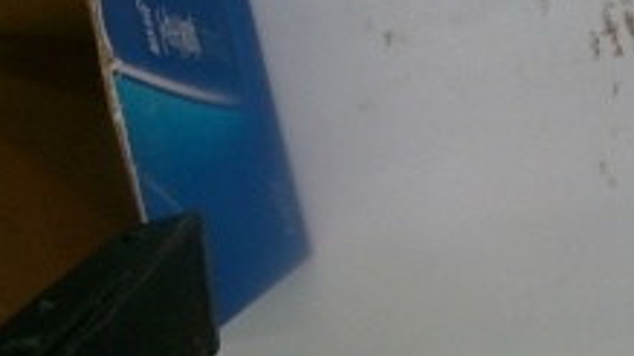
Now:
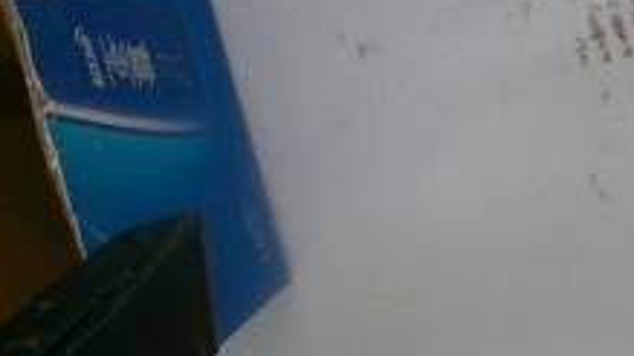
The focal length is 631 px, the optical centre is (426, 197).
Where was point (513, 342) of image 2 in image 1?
[521, 321]
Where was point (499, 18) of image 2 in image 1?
[518, 12]
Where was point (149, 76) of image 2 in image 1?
[195, 49]
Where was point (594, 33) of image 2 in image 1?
[607, 28]
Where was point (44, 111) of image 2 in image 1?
[111, 68]
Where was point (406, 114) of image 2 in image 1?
[427, 99]
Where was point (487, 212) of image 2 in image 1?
[501, 195]
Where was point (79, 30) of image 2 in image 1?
out of view
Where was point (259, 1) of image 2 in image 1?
out of view
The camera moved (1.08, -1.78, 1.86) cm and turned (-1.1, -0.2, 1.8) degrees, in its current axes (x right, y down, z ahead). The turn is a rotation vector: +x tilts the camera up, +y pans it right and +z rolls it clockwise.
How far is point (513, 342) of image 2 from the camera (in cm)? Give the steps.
In image 1: (521, 321)
Lens distortion: small
With the camera's turn undone = (521, 321) rotated by (1.1, 0.2, -1.8) degrees = (527, 305)
Disparity in y = 305 - 342 = -37 px
Pixels from centre = 305 - 197 = 108 px
Depth = (focal length * move down - pixels from centre * move ahead) / disparity = (631 * (-1.78) - 108 * 1.86) / (-37) = (-1123.18 - 200.88) / (-37) = -1324.06 / (-37) = 35.8 cm
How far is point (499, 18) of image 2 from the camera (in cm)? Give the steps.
In image 1: (518, 12)
Lens distortion: small
With the camera's turn undone = (518, 12) rotated by (1.1, 0.2, -1.8) degrees = (515, -4)
Disparity in y = -4 - 18 = -22 px
Pixels from centre = -4 - 197 = -201 px
Depth = (focal length * move down - pixels from centre * move ahead) / disparity = (631 * (-1.78) - (-201) * 1.86) / (-22) = (-1123.18 - (-373.86)) / (-22) = -749.32 / (-22) = 34.1 cm
